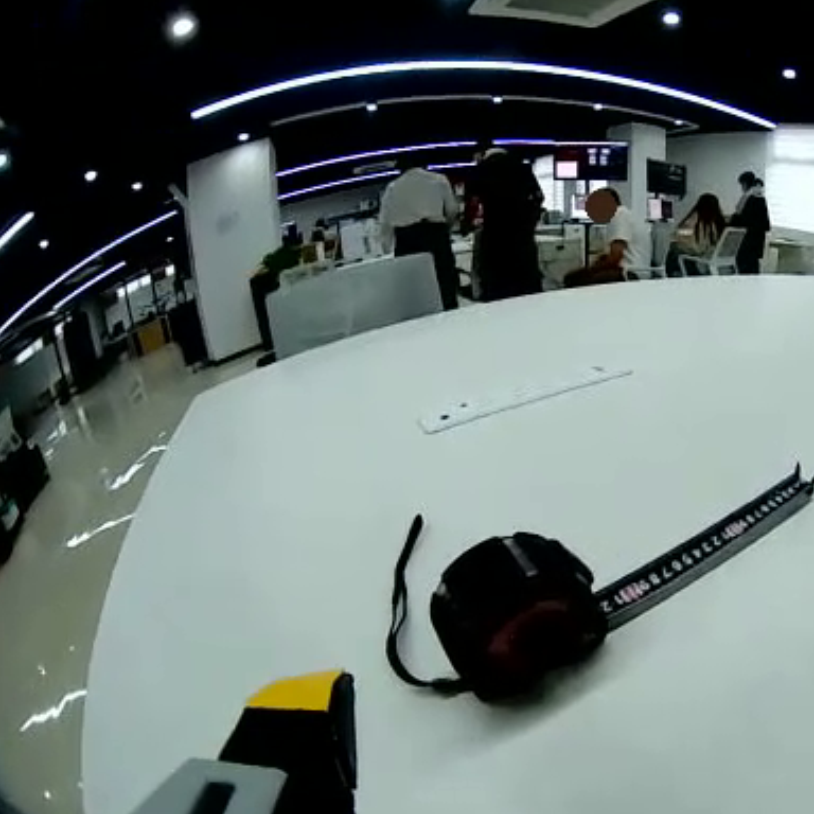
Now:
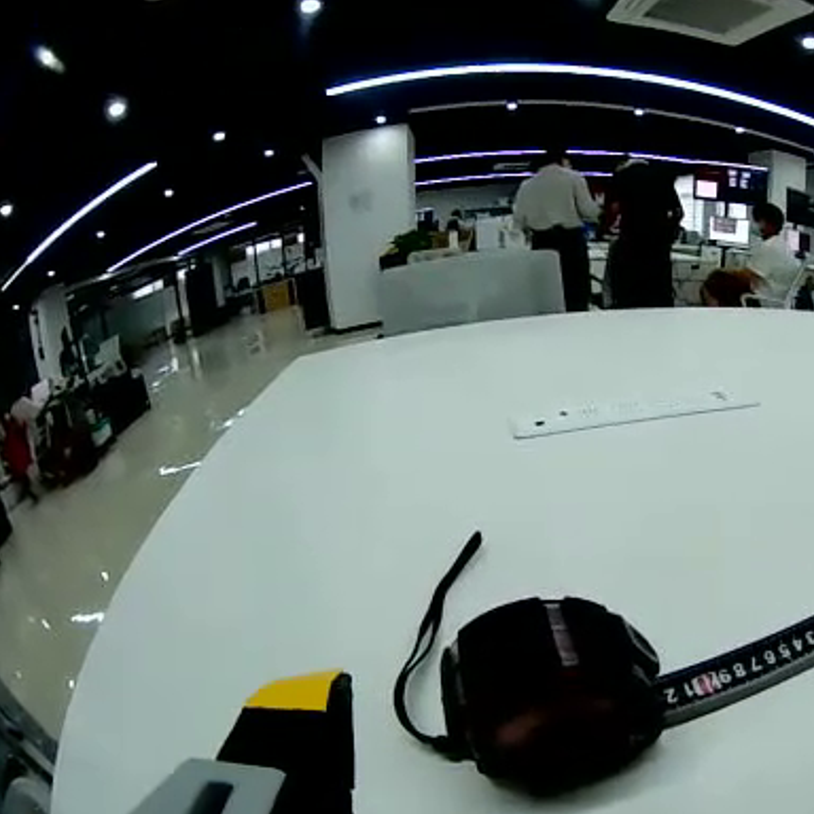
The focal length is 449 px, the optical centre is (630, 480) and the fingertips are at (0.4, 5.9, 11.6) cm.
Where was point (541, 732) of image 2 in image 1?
[517, 638]
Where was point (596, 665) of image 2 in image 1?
[550, 574]
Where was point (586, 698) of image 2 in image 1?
[547, 601]
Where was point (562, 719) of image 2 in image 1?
[531, 623]
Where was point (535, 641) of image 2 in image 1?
[504, 564]
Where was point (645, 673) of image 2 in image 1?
[585, 579]
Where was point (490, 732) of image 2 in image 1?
[483, 643]
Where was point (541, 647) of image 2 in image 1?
[508, 567]
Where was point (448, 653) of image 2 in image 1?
[437, 596]
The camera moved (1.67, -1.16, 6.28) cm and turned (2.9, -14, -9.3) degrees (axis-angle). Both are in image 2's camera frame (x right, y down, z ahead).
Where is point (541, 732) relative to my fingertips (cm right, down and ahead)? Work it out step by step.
Same point in image 1: (517, 638)
Lens distortion: too large to triangulate
Depth by eye ≈ 14.0 cm
Right of the camera ≈ -3.2 cm
Down from the camera ≈ 9.0 cm
Offset = (right, down, depth) - fingertips = (-3.2, 9.0, 14.0) - (0.4, 5.9, 11.6) = (-3.6, 3.1, 2.4) cm
Between the fingers? no
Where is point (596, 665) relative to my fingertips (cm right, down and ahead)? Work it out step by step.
Same point in image 1: (550, 574)
Lens distortion: too large to triangulate
Depth by eye ≈ 14.1 cm
Right of the camera ≈ -1.1 cm
Down from the camera ≈ 6.2 cm
Offset = (right, down, depth) - fingertips = (-1.1, 6.2, 14.1) - (0.4, 5.9, 11.6) = (-1.5, 0.3, 2.5) cm
Between the fingers? no
